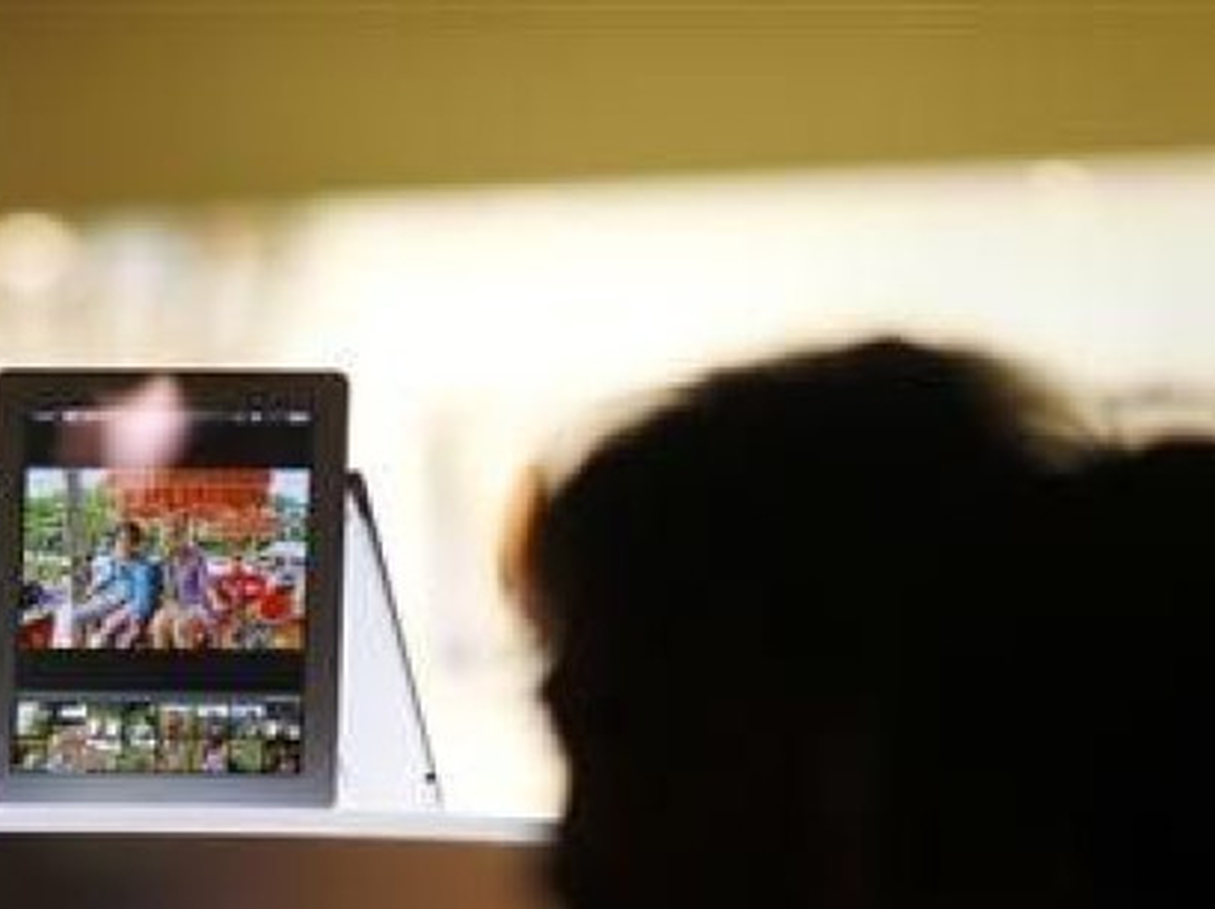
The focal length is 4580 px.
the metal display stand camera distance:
2.34 m.
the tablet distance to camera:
2.32 m.
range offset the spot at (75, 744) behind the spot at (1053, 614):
0.64 m.
